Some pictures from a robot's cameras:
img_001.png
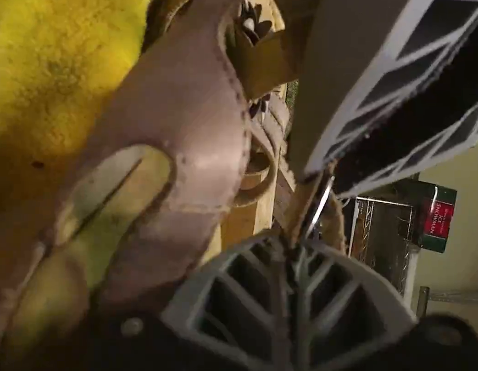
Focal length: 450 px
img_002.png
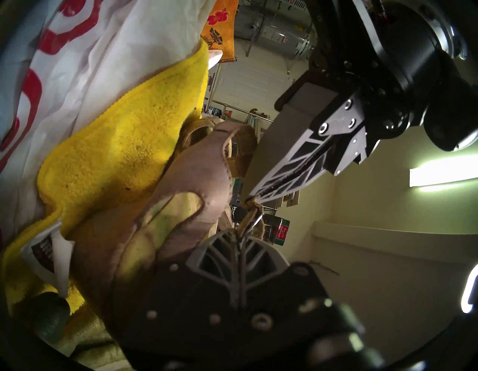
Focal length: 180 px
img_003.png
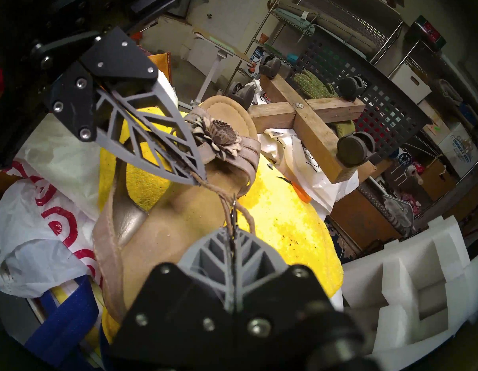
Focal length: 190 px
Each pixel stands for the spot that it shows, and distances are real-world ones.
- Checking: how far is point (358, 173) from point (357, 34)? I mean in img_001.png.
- 4.4 cm
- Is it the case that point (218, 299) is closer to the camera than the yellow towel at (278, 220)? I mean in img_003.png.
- yes
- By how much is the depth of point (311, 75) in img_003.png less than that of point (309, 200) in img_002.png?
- 229.6 cm
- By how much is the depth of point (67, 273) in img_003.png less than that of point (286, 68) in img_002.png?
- 320.4 cm
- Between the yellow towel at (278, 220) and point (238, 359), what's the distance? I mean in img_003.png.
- 21.6 cm
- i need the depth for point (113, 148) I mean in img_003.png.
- 10.6 cm
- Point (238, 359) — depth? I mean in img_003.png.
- 4.2 cm
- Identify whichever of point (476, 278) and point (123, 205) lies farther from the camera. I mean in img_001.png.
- point (476, 278)
